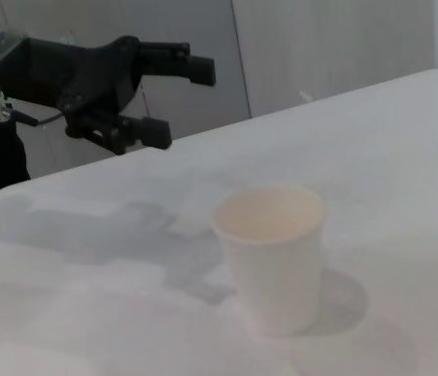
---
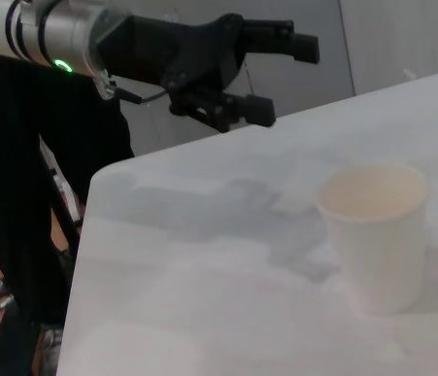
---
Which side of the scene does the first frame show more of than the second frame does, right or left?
right
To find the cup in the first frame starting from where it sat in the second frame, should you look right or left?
left
